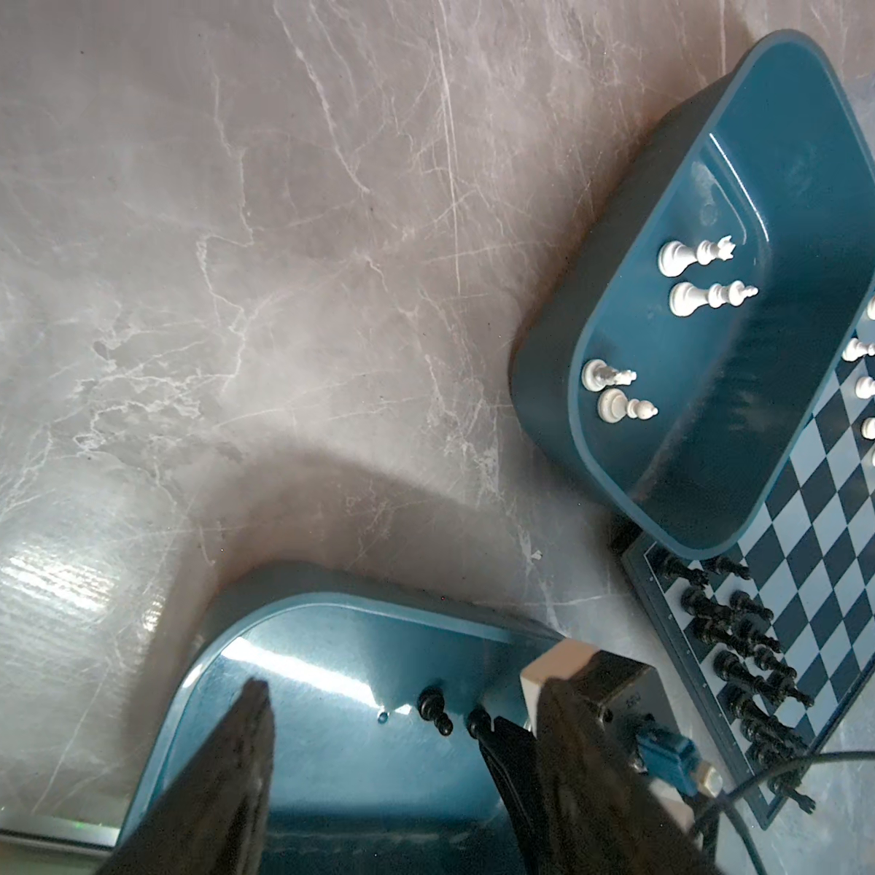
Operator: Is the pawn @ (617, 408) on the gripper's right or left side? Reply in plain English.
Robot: For alignment with the pawn @ (617, 408), the direction of travel is right.
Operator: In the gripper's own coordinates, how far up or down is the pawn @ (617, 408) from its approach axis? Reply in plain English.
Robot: The gripper's vertical error to the pawn @ (617, 408), expressed in its own frame, is 3.7 cm down.
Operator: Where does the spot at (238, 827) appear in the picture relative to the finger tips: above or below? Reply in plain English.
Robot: In the picture, the spot at (238, 827) is below the finger tips.
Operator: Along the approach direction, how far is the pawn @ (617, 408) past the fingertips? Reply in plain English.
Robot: Only counting the approach direction, the pawn @ (617, 408) is forward of the fingertip plane by 21.2 cm.
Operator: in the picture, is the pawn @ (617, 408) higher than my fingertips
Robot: Yes.
